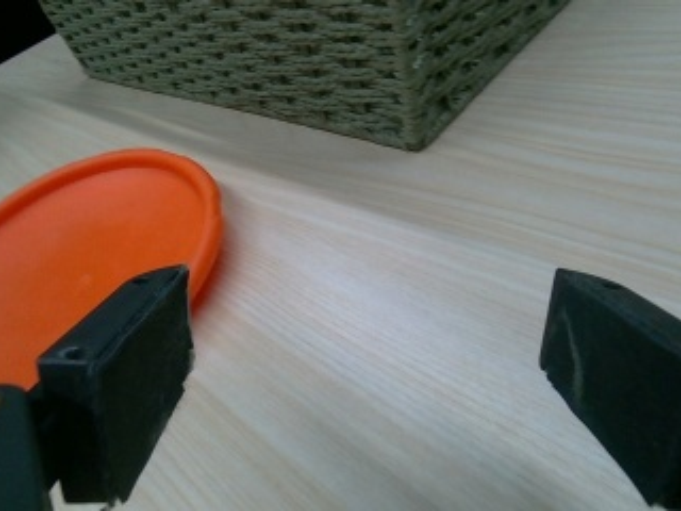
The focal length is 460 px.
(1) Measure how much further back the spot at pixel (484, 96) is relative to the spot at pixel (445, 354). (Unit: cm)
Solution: 9.2
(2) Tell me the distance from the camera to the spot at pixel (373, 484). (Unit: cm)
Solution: 12.5
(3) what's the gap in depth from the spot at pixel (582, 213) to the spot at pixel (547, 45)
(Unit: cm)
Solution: 8.6
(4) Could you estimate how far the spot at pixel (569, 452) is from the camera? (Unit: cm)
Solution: 11.9
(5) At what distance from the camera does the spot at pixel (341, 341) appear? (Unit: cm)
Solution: 15.9
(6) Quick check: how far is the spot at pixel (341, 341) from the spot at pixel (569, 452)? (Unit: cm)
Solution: 7.3
